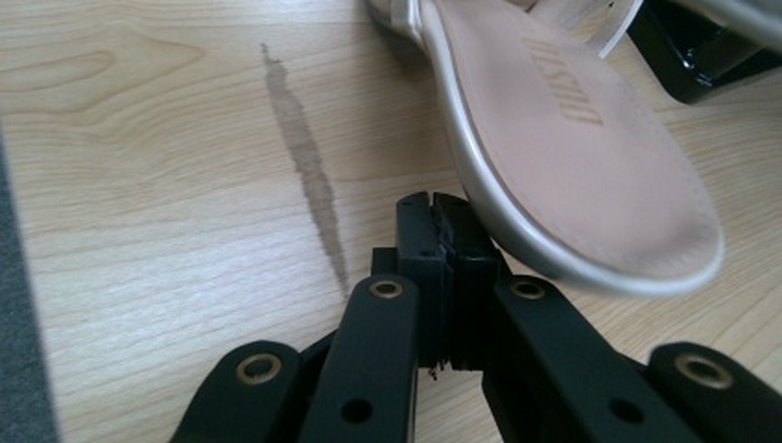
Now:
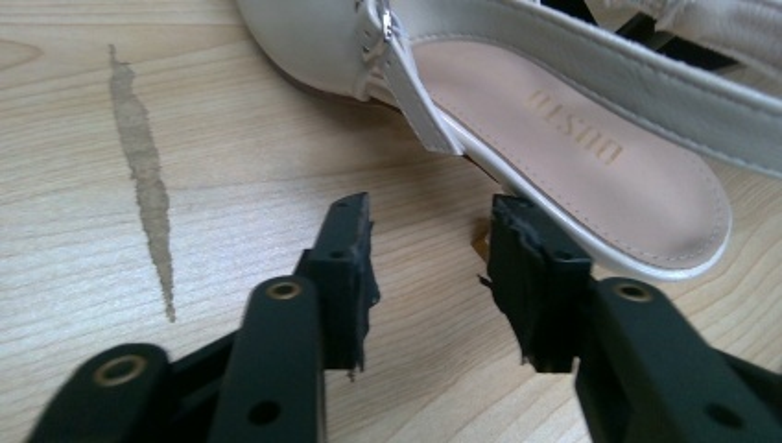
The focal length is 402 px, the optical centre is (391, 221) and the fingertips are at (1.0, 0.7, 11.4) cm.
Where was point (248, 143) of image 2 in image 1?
[395, 135]
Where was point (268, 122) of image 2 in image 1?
[411, 115]
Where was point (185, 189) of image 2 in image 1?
[346, 180]
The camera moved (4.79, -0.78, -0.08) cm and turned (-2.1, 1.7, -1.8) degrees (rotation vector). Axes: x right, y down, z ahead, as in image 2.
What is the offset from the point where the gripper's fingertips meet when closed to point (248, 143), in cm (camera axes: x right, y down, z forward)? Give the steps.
Match in image 1: (395, 135)
Lens distortion: small
Without the rotation = (395, 135) rotated by (2.1, -1.7, 1.8) degrees = (386, 119)
Parallax in x = 386 - 248 = 138 px
Pixels from centre = 386 - 391 = -5 px
Depth = (focal length * move right - pixels from centre * move ahead) / parallax = (402 * 4.79 - (-5) * (-0.08)) / 138 = (1925.58 - 0.4) / 138 = 1925.18 / 138 = 14.0 cm
Right of the camera = (x - centre x) * depth / focal length = (248 - 391) * 14.0 / 402 = -5.0 cm
Down from the camera = (y - centre y) * depth / focal length = (143 - 221) * 14.0 / 402 = -2.7 cm
From the fingertips = (right, down, depth) - fingertips = (-5.0, -2.7, 14.0) - (1.0, 0.7, 11.4) = (-6.0, -3.4, 2.6) cm
Would the fingertips close on that exact spot? no
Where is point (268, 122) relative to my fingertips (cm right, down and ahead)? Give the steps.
Match in image 1: (411, 115)
Lens distortion: small
Without the rotation = (411, 115) rotated by (2.1, -1.7, 1.8) degrees = (403, 100)
Parallax in x = 403 - 268 = 135 px
Pixels from centre = 403 - 391 = 12 px
Depth = (focal length * move right - pixels from centre * move ahead) / parallax = (402 * 4.79 - 12 * (-0.08)) / 135 = (1925.58 - (-0.96)) / 135 = 1926.54 / 135 = 14.3 cm
Right of the camera = (x - centre x) * depth / focal length = (268 - 391) * 14.3 / 402 = -4.4 cm
Down from the camera = (y - centre y) * depth / focal length = (122 - 221) * 14.3 / 402 = -3.5 cm
From the fingertips = (right, down, depth) - fingertips = (-4.4, -3.5, 14.3) - (1.0, 0.7, 11.4) = (-5.4, -4.2, 2.9) cm
Would the fingertips close on that exact spot? no
